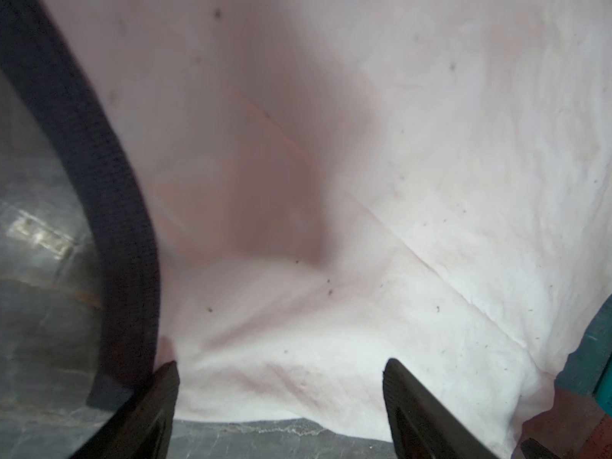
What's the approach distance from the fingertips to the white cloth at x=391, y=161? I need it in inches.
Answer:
2
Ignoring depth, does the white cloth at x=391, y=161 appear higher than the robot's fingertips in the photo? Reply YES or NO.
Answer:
YES
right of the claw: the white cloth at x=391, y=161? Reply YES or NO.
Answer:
YES
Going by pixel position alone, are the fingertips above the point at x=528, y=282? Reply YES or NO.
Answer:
NO
